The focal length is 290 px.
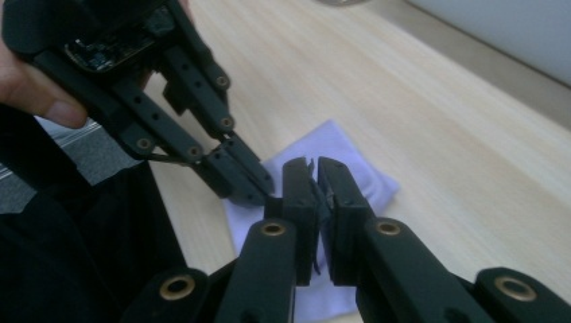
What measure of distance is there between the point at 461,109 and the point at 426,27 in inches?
3.71

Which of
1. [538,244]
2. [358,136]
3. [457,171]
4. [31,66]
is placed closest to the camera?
[31,66]

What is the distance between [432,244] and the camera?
0.15 meters

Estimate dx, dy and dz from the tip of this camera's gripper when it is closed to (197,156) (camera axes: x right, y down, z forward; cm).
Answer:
(-5.2, -0.9, 3.3)

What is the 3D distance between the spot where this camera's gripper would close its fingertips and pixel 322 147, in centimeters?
8.8

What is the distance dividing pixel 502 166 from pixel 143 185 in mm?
310

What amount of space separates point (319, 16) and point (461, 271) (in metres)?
0.24

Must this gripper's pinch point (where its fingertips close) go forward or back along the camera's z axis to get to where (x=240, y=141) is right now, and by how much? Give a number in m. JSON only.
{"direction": "forward", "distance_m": 0.048}

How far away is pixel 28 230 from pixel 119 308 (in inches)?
4.71

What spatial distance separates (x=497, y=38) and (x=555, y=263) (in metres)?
0.16

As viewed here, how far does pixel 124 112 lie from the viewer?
0.422 feet

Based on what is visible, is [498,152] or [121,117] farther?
[498,152]

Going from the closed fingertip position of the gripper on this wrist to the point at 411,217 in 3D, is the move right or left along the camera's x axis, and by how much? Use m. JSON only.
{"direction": "right", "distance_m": 0.062}

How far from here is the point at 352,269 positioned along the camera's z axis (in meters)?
0.07

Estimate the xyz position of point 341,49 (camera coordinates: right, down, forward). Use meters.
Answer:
(0.048, -0.095, 0.248)

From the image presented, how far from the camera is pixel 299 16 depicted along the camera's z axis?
0.28 metres

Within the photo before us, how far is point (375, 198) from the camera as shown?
0.558 ft

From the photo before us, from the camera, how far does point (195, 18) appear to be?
309 mm

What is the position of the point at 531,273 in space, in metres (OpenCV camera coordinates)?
(0.119, 0.055, 0.141)

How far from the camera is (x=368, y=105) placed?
21.1cm

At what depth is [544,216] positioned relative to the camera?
6.05 inches

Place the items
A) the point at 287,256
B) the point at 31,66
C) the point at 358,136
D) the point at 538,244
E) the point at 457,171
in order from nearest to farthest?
1. the point at 287,256
2. the point at 31,66
3. the point at 538,244
4. the point at 457,171
5. the point at 358,136

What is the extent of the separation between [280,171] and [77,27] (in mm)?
125

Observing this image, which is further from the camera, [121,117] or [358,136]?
[358,136]

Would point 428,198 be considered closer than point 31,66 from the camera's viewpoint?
No

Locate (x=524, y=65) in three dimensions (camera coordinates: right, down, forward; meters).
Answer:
(0.173, -0.069, 0.210)

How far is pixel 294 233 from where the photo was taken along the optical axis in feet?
0.21
